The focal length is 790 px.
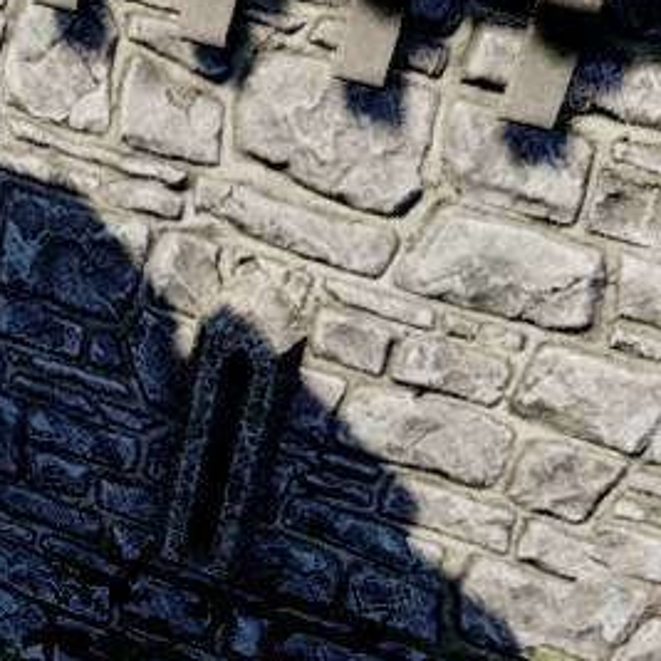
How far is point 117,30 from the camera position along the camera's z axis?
219 inches

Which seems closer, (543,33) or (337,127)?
(543,33)

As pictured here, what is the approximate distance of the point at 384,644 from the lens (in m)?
6.33

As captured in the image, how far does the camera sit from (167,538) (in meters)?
6.32

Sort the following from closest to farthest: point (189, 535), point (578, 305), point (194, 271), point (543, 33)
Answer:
point (543, 33) → point (578, 305) → point (194, 271) → point (189, 535)

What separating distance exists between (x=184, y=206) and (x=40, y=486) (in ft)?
9.09

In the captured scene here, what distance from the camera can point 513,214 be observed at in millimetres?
5391

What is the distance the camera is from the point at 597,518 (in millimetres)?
5754

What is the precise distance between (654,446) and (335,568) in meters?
2.46

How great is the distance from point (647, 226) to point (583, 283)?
46 cm

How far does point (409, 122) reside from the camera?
212 inches

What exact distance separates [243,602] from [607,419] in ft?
10.5

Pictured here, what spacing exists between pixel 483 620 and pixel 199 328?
10.4ft

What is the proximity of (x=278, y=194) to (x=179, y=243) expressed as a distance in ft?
2.62

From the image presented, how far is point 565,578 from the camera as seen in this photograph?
5902 mm

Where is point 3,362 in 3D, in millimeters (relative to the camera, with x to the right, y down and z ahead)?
(-2703, 273, 6340)

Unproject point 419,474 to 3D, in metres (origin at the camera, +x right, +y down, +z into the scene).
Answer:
(0.64, 1.10, 5.91)

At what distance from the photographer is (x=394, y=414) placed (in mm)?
5839

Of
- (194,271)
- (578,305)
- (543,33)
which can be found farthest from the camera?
(194,271)

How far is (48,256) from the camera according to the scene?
6033 mm

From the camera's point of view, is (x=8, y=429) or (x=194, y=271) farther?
(x=8, y=429)

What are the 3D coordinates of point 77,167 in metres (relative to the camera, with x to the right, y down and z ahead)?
(-1.82, -1.11, 5.83)
